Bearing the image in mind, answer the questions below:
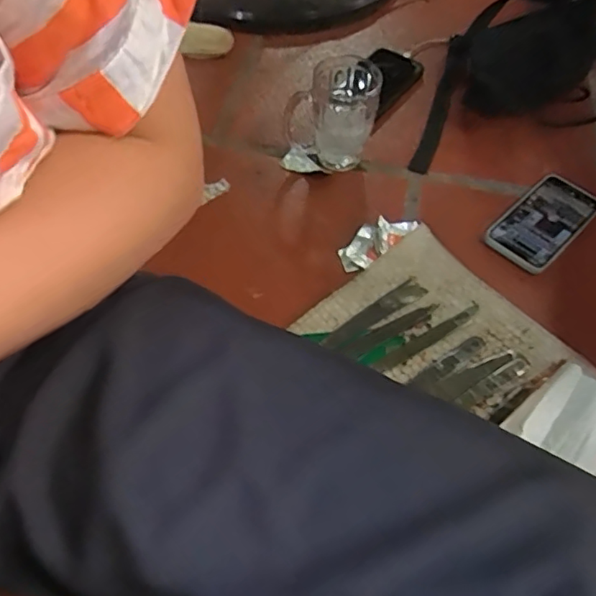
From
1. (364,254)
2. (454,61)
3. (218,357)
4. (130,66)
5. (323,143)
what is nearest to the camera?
(130,66)

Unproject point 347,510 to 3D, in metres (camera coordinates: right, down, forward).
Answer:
(0.022, 0.095, 0.239)

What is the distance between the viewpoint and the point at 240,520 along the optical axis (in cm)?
24.8

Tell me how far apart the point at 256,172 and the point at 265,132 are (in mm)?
85

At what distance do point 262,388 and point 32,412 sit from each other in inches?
4.23

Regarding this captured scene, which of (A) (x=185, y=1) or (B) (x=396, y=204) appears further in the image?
(B) (x=396, y=204)

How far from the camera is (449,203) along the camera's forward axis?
26.22 inches

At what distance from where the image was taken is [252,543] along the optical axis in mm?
246

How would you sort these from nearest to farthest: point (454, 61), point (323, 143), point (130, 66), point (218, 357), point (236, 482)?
point (130, 66) < point (236, 482) < point (218, 357) < point (323, 143) < point (454, 61)

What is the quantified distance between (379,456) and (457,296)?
36.6cm

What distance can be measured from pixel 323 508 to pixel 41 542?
134 millimetres

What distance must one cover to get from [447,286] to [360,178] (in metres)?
0.185

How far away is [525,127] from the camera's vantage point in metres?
0.723

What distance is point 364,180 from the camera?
68.6 cm

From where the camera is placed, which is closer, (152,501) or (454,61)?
(152,501)

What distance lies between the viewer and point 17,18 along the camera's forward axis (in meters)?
0.183

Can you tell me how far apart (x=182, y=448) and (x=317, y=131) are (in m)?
0.492

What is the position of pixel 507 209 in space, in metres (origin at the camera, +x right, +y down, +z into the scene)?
(0.249, -0.104, 0.649)

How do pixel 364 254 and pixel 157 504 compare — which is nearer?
pixel 157 504

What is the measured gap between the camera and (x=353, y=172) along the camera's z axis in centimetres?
68.9

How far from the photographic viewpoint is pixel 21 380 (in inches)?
10.68

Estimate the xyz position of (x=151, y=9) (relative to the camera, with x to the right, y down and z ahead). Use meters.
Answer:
(-0.055, -0.108, 0.217)

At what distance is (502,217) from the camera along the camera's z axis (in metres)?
0.639
